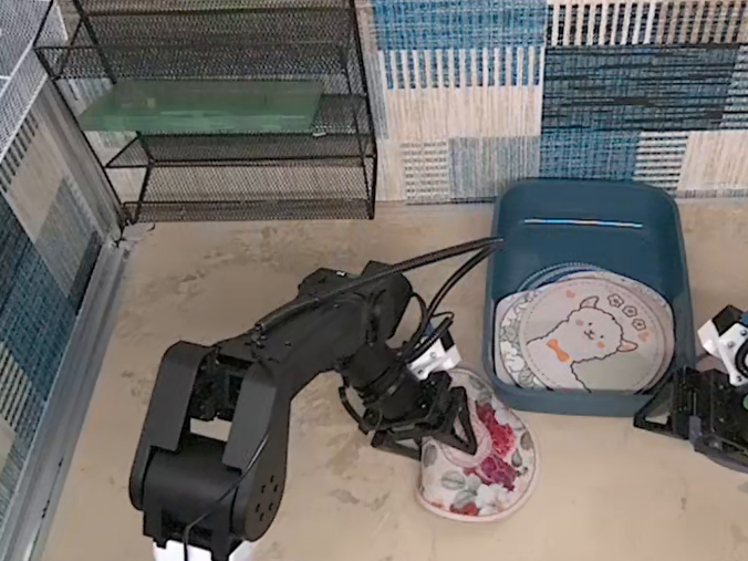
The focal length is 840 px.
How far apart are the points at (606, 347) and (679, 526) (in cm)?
22.8
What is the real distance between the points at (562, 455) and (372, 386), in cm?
25.7
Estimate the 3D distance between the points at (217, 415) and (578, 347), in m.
0.523
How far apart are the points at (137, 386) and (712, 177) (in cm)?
84.6
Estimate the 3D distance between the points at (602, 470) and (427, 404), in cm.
23.2
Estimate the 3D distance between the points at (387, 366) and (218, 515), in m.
0.313
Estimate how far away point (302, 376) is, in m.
0.664
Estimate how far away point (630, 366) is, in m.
1.028
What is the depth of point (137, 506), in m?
0.590
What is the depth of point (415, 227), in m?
1.217
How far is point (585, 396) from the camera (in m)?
1.008
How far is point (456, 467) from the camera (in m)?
0.922
